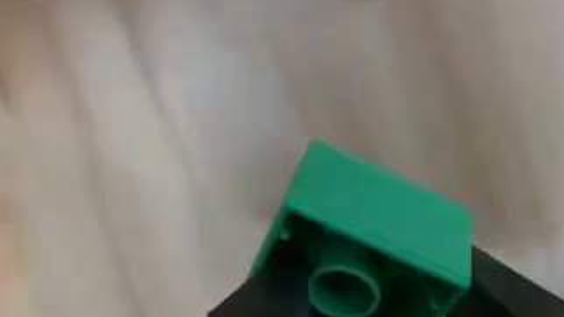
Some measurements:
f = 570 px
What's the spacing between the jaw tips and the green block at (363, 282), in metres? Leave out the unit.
0.012
